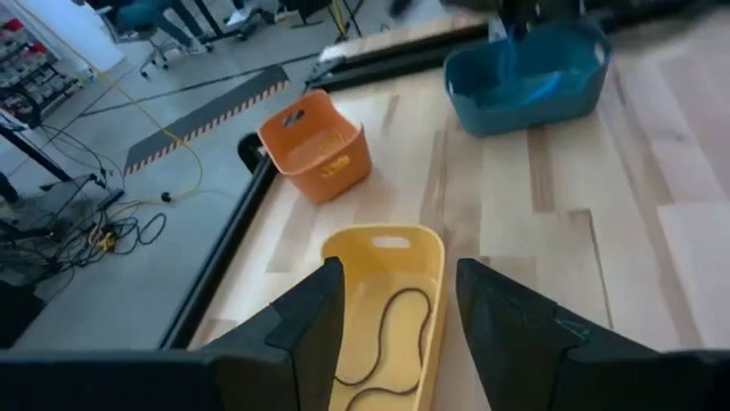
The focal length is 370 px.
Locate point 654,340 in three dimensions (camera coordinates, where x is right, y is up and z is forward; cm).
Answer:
(17.7, -8.2, 22.7)

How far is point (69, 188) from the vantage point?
276.1 centimetres

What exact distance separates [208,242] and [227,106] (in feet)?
4.95

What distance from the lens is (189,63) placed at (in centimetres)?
412.8

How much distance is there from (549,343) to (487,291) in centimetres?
2.3

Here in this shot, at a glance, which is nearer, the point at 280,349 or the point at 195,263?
the point at 280,349

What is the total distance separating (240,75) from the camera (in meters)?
3.35

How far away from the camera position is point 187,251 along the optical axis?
192.0 centimetres

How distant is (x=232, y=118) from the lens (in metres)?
2.81

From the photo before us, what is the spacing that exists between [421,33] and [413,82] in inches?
5.02

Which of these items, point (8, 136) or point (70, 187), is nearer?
point (8, 136)

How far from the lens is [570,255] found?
11.10 inches

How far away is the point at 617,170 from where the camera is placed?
316 millimetres

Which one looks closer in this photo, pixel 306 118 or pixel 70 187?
pixel 306 118

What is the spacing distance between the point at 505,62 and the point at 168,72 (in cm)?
471.7

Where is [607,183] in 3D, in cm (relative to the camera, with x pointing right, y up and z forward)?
(20.3, 2.2, 31.1)

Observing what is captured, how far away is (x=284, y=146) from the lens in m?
0.49
